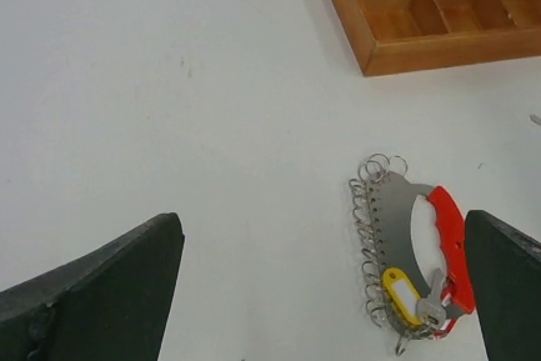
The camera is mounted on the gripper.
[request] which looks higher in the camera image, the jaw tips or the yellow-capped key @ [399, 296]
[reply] The jaw tips.
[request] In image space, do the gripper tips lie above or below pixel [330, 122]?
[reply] Below.
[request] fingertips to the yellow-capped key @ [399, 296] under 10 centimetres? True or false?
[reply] False.
